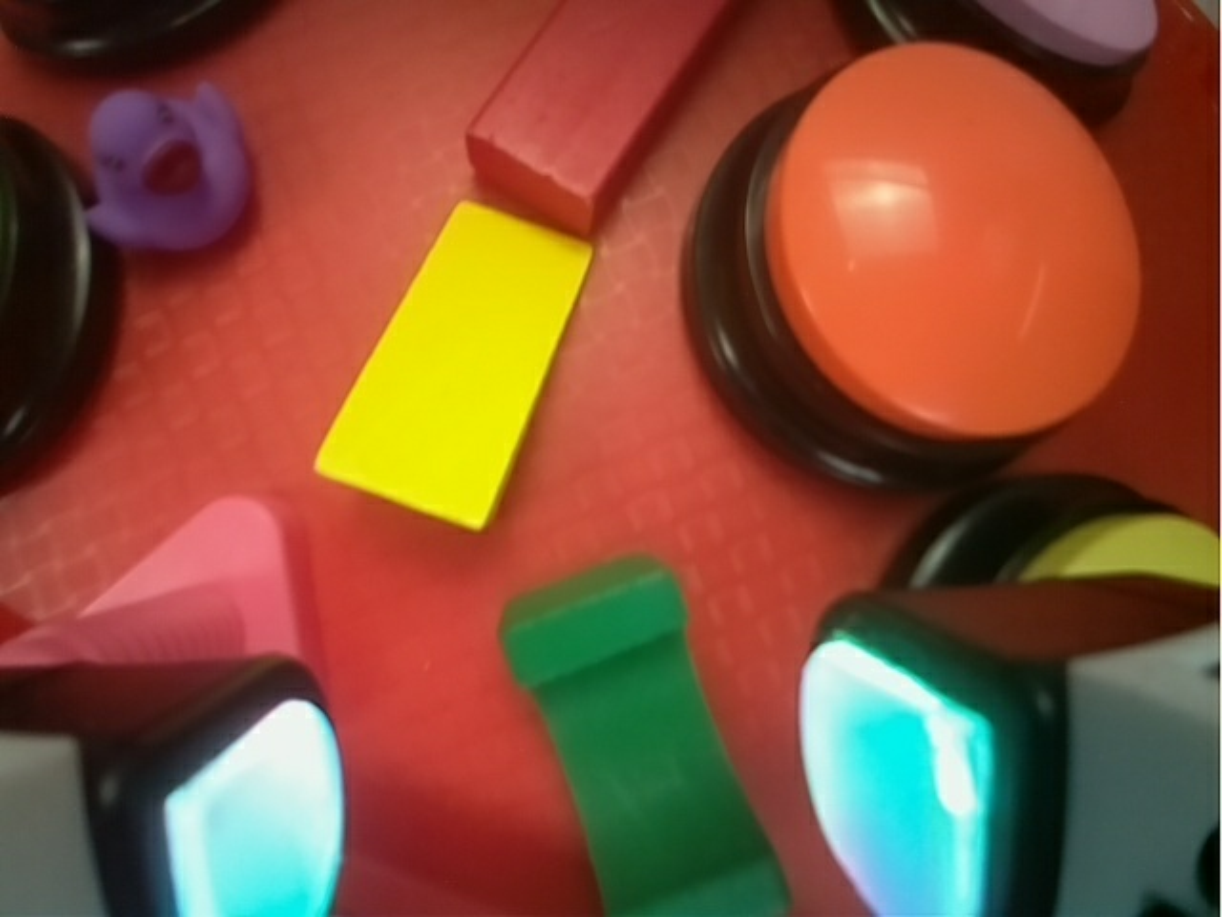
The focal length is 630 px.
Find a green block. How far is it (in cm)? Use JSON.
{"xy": [592, 640], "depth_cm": 9.8}
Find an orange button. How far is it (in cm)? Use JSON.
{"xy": [951, 243], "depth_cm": 9.9}
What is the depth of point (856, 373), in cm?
10.0
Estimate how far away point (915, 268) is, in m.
0.099
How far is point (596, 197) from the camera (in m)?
0.117
